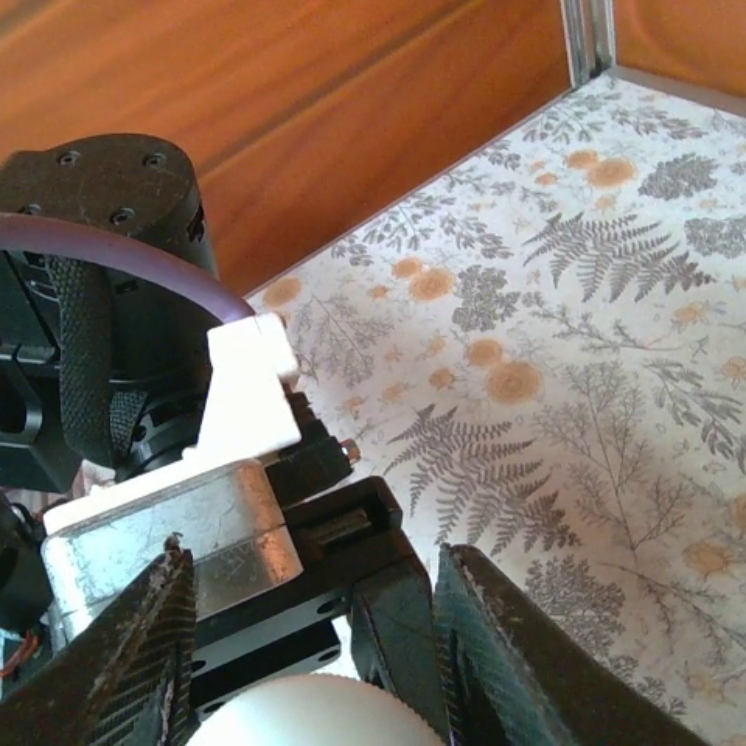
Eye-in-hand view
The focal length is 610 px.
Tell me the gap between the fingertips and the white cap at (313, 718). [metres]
0.027

